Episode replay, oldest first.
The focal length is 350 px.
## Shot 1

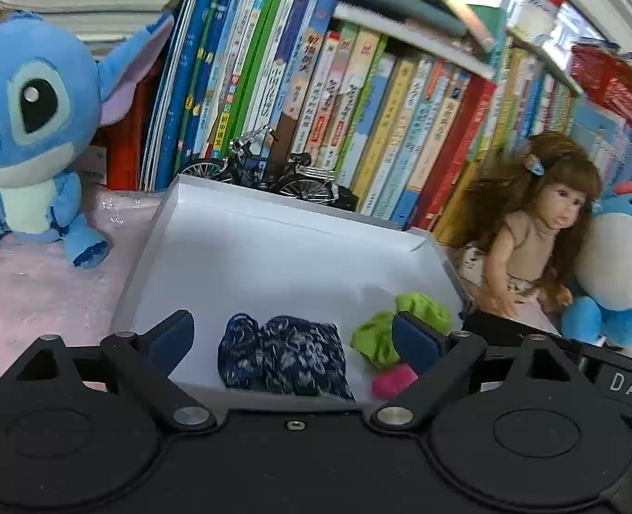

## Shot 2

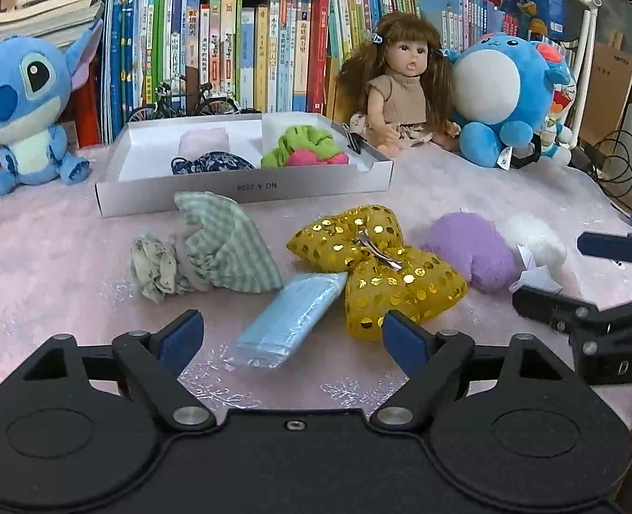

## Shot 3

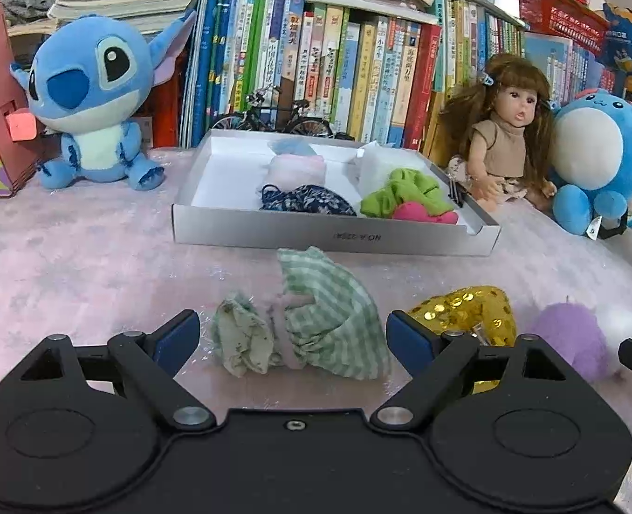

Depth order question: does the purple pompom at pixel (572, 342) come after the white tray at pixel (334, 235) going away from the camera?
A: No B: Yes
A
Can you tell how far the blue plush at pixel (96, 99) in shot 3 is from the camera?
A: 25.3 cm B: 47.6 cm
A
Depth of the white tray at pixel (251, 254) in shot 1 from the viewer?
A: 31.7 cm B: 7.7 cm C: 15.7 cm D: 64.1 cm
A
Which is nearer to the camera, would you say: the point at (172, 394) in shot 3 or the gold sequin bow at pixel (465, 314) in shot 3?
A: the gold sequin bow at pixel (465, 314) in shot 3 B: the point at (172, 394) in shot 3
B
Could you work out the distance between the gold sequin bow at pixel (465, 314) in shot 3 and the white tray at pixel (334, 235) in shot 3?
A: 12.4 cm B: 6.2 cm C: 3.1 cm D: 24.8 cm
A
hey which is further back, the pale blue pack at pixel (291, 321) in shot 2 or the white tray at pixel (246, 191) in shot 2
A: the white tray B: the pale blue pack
A
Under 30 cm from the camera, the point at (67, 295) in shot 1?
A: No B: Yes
B
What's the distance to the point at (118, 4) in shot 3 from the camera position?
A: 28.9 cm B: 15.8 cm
A
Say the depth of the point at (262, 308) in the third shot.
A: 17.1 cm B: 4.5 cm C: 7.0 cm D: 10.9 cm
A
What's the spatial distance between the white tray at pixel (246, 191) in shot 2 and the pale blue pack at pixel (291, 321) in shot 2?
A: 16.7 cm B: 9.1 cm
A
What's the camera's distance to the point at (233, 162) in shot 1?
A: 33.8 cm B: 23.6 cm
A
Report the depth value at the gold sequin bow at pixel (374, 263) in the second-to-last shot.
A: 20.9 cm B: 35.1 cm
A
